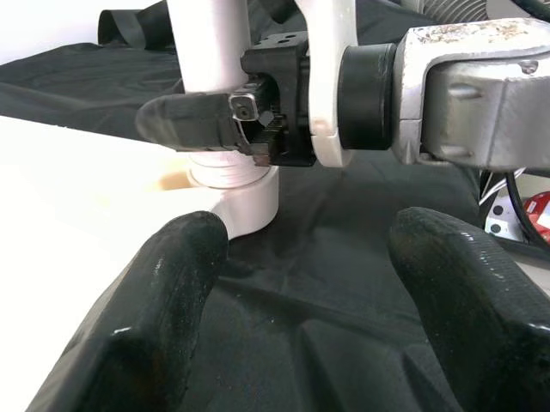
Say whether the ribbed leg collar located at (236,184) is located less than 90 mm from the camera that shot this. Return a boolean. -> false
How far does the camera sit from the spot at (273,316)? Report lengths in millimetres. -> ~174 mm
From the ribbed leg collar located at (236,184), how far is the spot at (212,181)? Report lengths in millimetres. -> ~12 mm
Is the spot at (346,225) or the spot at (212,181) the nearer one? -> the spot at (212,181)
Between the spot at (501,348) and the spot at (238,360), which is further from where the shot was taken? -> the spot at (238,360)
